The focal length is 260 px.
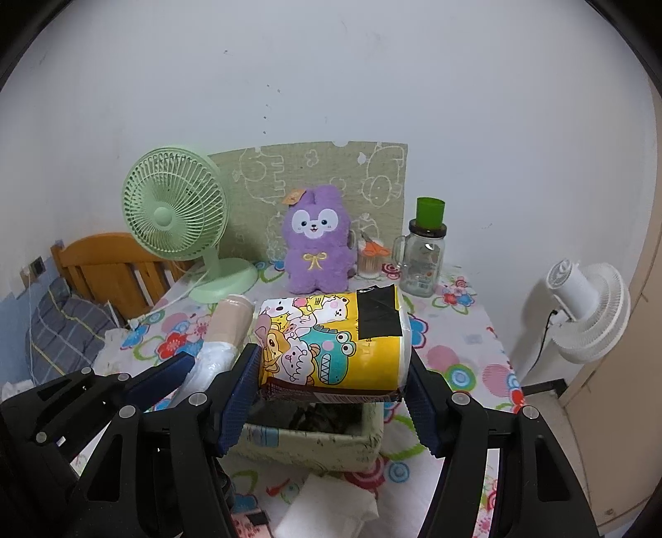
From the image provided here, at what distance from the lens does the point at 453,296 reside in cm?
48.4

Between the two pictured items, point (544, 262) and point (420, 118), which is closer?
point (420, 118)

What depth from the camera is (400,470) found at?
0.219m

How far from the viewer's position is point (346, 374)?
0.302ft

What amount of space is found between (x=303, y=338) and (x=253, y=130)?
0.537 metres

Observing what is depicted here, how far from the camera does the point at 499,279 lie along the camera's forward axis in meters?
0.596

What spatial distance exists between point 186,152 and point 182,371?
0.349 m

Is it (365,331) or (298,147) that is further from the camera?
(298,147)

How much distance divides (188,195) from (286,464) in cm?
40.0

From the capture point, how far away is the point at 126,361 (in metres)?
0.345

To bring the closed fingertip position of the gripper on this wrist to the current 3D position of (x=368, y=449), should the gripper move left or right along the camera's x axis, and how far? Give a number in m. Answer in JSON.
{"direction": "right", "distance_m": 0.031}

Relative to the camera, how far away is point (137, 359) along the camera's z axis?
1.163 ft

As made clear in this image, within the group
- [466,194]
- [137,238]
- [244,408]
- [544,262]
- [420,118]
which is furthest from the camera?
[544,262]

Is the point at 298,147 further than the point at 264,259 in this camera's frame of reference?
No

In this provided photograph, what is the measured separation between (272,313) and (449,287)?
480 millimetres

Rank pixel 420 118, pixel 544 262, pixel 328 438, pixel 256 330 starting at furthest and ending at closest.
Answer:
pixel 544 262 → pixel 420 118 → pixel 328 438 → pixel 256 330

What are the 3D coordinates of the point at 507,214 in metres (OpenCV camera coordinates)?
(0.440, -0.171, 0.501)

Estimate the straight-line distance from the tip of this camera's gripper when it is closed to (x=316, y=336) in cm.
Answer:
3.0

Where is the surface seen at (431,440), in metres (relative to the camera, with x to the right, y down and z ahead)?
(0.032, 0.049, 0.064)

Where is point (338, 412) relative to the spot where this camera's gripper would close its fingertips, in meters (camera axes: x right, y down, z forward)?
(0.009, 0.105, 0.126)

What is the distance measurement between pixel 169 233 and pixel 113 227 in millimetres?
526

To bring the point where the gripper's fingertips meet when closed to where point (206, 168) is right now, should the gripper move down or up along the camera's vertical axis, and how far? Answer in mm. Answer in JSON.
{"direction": "up", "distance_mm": 218}

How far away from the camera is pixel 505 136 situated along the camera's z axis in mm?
402

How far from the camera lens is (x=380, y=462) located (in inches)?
9.07

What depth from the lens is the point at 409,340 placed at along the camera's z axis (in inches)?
3.71

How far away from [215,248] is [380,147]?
41.4 centimetres

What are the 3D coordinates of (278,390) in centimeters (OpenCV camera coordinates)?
(-2.2, 4.6, 10.2)
